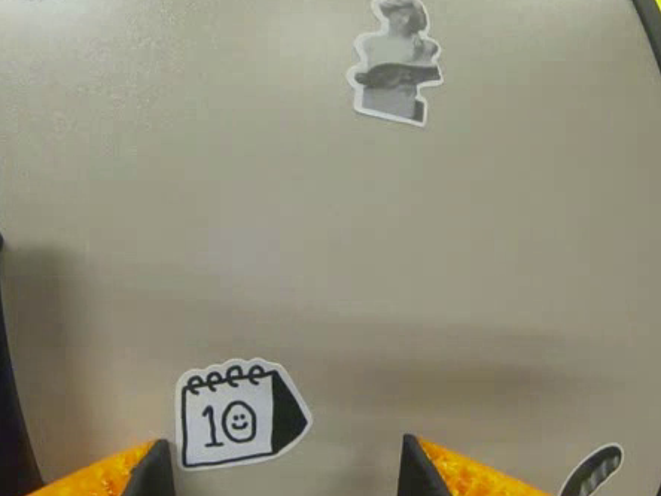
What is the distance between the camera and pixel [442, 69]?
approx. 170 millimeters
Distance from camera: which is greater, pixel [609, 432] or pixel [60, 417]?
pixel [609, 432]
farther from camera: pixel [246, 164] than pixel [569, 453]? Yes or no?
no
